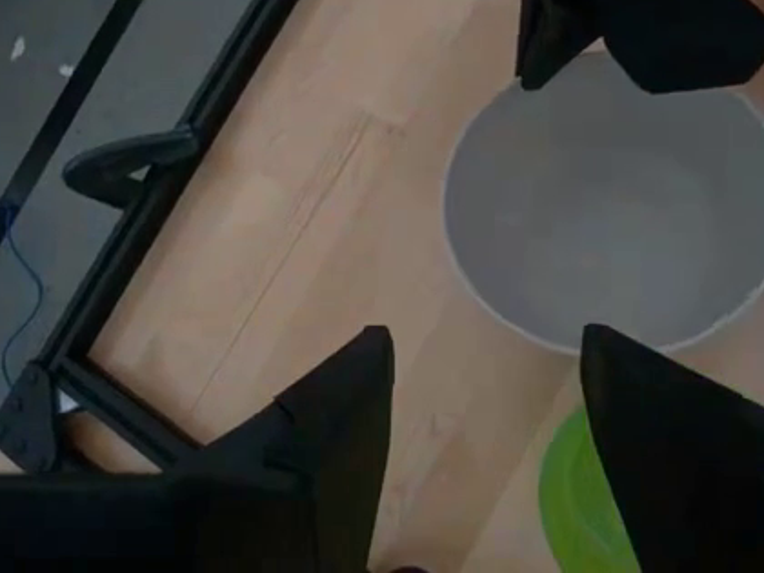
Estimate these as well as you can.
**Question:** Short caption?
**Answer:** Gripper above bowls on a wooden table

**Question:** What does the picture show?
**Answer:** Black gripper jaws hover over a light wooden surface with a large grey-white bowl and a green round object, beside a black metal frame.

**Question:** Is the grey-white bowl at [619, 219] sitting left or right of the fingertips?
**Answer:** right

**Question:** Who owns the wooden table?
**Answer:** Can't tell from the photo

